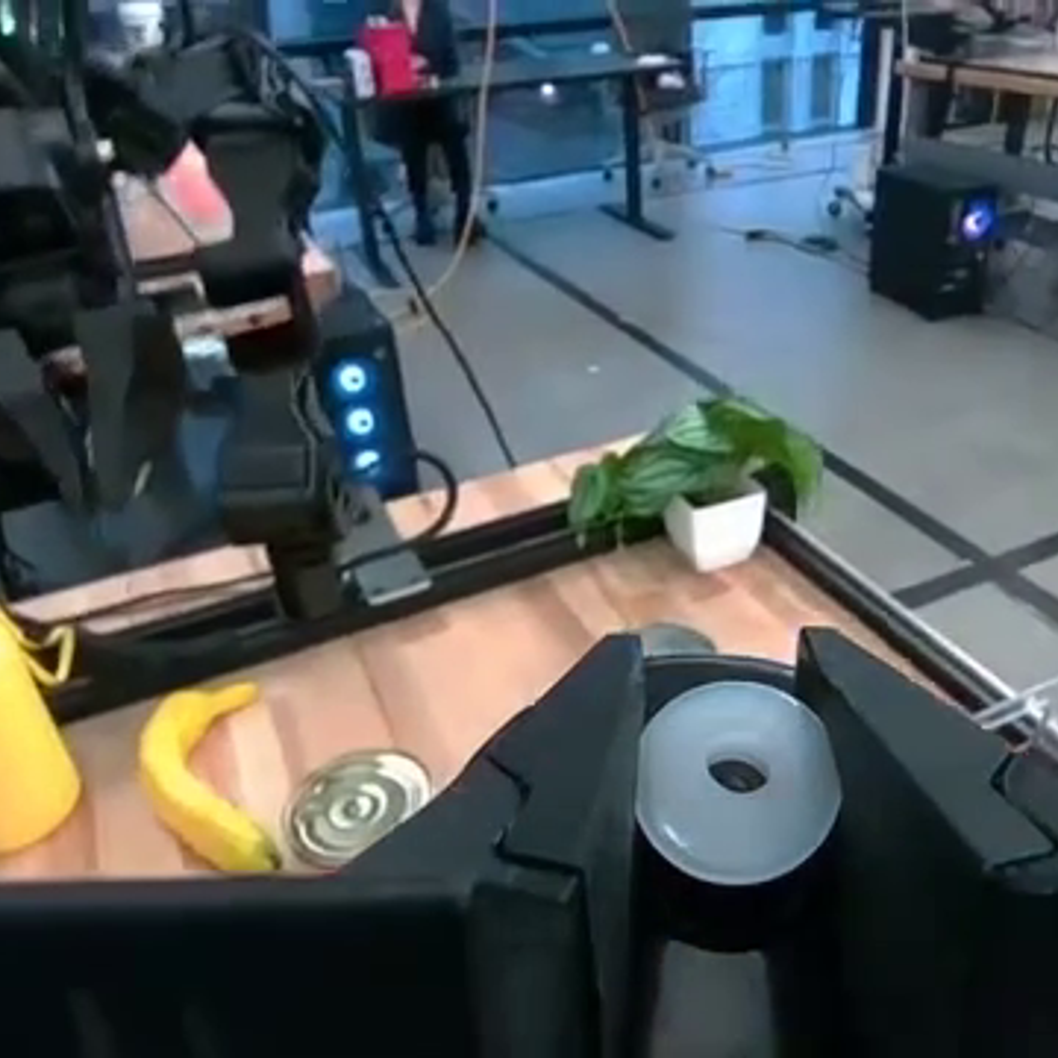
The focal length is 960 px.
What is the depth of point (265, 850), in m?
0.548
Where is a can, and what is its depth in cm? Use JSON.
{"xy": [362, 794], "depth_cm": 54.8}
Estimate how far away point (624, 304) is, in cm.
393.8
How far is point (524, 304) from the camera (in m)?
4.012
